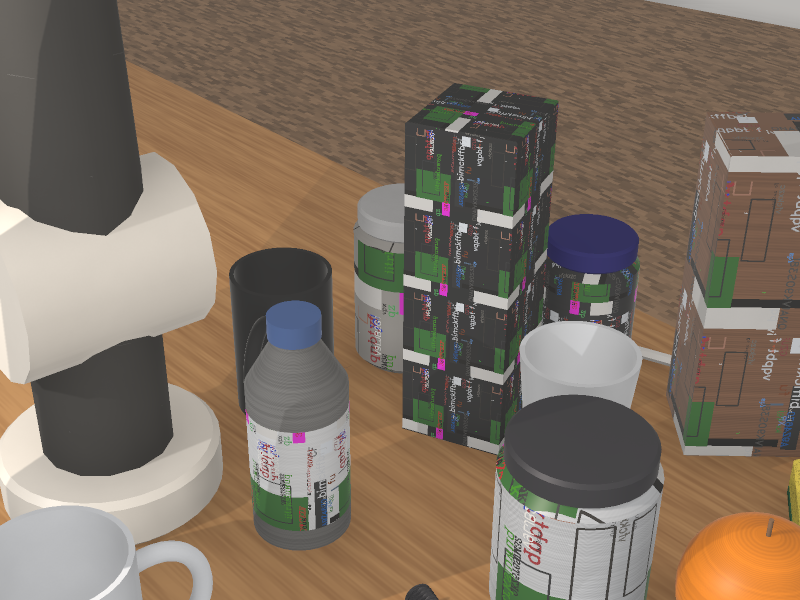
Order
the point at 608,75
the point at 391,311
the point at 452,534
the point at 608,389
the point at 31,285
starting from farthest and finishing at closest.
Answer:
the point at 608,75
the point at 391,311
the point at 452,534
the point at 608,389
the point at 31,285

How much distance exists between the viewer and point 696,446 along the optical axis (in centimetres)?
77.6

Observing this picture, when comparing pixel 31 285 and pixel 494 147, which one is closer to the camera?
pixel 31 285

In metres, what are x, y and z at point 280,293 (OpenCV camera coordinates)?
(-0.082, -0.004, 0.825)

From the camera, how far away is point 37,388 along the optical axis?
68.9 cm

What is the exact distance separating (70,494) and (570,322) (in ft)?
1.010

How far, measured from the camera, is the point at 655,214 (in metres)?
2.720

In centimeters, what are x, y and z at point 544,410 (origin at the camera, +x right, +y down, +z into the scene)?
(7.6, 5.8, 63.3)

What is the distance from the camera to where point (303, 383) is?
0.651 meters

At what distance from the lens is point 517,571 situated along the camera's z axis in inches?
24.45

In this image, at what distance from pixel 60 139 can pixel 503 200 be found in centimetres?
24.5

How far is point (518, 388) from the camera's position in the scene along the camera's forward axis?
78.7 centimetres

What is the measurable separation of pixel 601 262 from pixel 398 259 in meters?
0.134

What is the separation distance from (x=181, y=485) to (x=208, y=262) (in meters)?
0.135

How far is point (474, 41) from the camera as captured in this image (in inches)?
147.51

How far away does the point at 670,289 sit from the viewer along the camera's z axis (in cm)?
242.9

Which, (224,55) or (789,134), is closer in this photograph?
(789,134)
